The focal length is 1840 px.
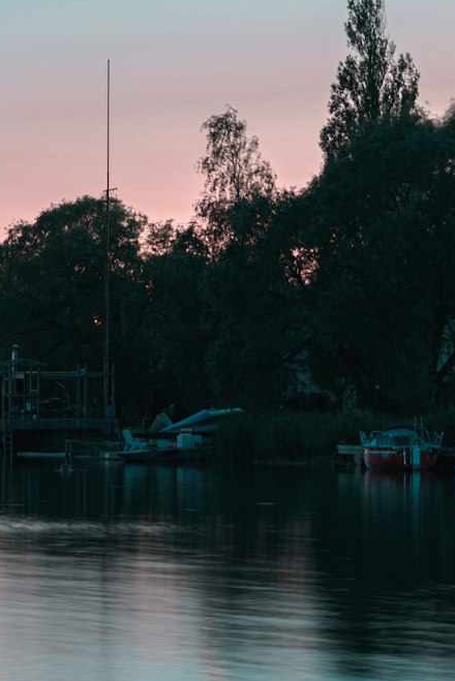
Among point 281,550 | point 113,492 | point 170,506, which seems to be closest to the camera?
point 281,550

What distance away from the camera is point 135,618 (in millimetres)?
25910

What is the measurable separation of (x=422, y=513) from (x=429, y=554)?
1567 centimetres

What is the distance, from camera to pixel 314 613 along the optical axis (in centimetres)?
2661

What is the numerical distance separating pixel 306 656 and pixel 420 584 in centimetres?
1001

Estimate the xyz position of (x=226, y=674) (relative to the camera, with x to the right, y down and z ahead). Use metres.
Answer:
(0.00, 3.61, 20.22)

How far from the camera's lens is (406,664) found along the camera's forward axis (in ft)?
68.6

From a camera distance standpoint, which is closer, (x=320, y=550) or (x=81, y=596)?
(x=81, y=596)

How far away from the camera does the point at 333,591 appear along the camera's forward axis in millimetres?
29976

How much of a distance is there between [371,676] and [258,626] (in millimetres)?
5002

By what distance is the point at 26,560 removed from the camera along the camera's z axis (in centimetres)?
3608

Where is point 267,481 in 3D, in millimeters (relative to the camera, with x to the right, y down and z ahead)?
(1661, 5826, 76914)

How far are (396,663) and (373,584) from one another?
10.4 m

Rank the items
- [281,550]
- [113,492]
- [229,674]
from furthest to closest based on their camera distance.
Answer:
[113,492]
[281,550]
[229,674]

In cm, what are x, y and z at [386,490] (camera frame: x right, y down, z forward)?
(581, 549, 6765)

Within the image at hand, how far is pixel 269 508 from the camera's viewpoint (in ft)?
183

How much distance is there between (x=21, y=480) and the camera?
3149 inches

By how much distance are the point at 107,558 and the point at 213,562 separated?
2.39 metres

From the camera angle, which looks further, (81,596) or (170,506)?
(170,506)

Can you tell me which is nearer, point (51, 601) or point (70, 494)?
point (51, 601)

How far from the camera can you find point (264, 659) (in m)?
21.4

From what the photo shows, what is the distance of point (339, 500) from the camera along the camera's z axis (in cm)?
6051

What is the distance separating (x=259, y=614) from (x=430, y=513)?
2773 centimetres
